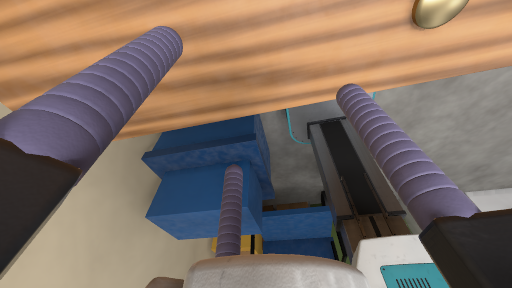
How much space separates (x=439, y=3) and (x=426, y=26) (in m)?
0.029

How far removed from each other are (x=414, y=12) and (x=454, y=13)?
5.5cm

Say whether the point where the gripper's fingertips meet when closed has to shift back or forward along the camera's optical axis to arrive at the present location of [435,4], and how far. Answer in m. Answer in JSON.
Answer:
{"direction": "forward", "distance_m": 0.126}

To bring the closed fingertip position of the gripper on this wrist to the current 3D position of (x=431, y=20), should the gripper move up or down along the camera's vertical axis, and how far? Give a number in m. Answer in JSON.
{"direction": "up", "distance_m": 0.161}

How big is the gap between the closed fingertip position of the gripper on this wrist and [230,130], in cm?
100.3

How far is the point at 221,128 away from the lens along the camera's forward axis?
116.6 centimetres

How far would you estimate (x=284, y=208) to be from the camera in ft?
7.785

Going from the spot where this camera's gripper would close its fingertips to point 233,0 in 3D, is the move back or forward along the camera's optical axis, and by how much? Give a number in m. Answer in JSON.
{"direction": "forward", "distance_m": 0.138}

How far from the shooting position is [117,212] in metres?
0.975

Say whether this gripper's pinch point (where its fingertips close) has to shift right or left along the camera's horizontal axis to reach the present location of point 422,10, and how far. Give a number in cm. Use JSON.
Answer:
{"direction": "right", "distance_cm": 24.6}

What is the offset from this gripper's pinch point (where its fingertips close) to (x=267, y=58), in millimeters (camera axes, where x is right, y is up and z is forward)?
(23, 130, 195)

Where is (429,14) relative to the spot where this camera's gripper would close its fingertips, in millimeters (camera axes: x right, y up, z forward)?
(259, 167, 134)

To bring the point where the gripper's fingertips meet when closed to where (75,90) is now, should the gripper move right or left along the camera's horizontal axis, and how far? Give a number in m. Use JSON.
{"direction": "left", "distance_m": 0.041}

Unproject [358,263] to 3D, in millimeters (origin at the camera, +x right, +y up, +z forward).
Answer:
(265, -309, 477)

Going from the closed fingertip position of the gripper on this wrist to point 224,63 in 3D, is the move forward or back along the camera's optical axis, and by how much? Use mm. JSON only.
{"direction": "forward", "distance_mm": 202}

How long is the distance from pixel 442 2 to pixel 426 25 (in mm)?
29

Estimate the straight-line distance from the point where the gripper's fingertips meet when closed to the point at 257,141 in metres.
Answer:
0.882

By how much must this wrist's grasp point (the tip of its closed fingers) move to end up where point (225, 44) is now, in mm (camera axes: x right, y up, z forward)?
(-50, 147, 180)

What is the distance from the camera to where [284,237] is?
6.210 feet

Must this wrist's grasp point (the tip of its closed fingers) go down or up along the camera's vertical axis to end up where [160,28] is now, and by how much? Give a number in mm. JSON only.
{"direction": "up", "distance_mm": 31}
